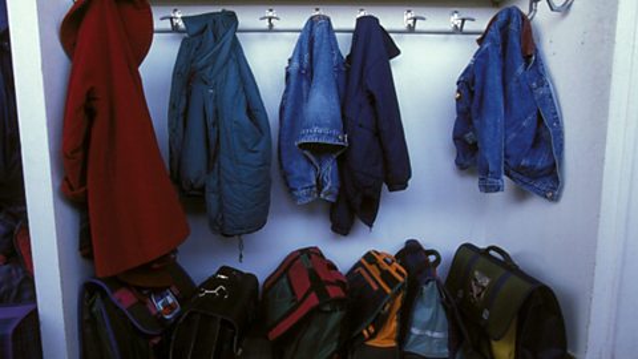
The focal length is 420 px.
Question: Actual length of the jacket sleeve at (x=77, y=129), please. Report lengths in cm. Just the number.
Answer: 38.0

Question: how far away is the jacket sleeve at (x=77, y=129) from the camera in this shot
Report lengths in cm. Just the number.
Answer: 111.9

